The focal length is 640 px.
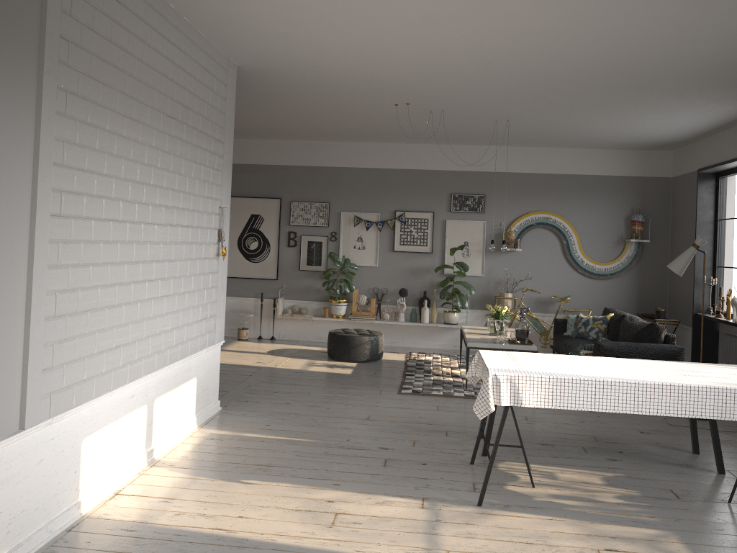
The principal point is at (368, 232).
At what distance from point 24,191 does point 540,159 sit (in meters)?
7.65

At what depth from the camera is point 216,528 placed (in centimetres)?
326

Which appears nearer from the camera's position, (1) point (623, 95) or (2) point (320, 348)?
(1) point (623, 95)

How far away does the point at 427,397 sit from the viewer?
6.28 m

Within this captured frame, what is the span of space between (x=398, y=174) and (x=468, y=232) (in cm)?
134

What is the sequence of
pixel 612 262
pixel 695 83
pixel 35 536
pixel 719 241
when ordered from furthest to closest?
1. pixel 612 262
2. pixel 719 241
3. pixel 695 83
4. pixel 35 536

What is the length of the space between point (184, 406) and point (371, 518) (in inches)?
75.1

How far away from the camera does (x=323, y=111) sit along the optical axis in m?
7.36

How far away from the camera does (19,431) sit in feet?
9.21

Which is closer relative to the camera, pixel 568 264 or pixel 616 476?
pixel 616 476

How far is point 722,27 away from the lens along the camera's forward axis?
4.16 metres

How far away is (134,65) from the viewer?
3.69 metres

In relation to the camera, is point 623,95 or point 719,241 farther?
point 719,241

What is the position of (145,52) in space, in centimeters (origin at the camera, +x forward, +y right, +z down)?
(383, -134, -109)

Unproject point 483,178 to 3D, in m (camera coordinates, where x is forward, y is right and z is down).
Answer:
(9.33, 1.68, -0.80)

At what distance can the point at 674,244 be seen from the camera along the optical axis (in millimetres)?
8870

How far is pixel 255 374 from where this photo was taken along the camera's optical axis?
6.99 m

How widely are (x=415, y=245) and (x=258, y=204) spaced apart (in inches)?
96.8

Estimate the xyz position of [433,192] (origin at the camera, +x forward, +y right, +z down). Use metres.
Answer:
(9.39, 0.96, -0.59)

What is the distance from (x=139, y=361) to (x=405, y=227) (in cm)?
588

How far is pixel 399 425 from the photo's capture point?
5.28 metres

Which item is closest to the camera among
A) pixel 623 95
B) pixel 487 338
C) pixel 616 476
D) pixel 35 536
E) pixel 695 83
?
pixel 35 536

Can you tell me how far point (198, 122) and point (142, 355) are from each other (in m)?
1.76
